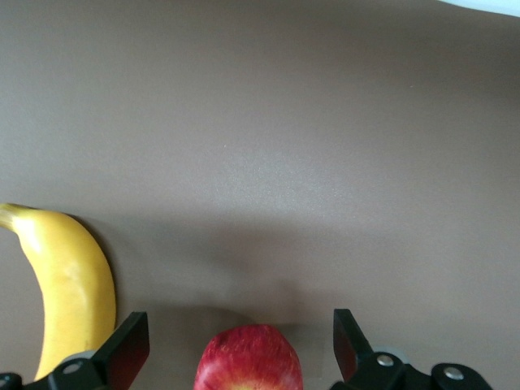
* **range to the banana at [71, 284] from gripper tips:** 0.122 metres
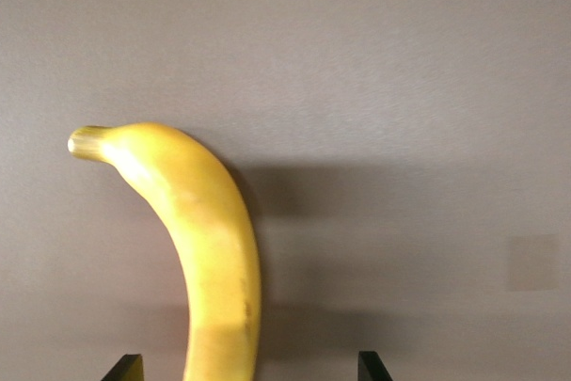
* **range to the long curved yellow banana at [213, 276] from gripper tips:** 0.043 metres
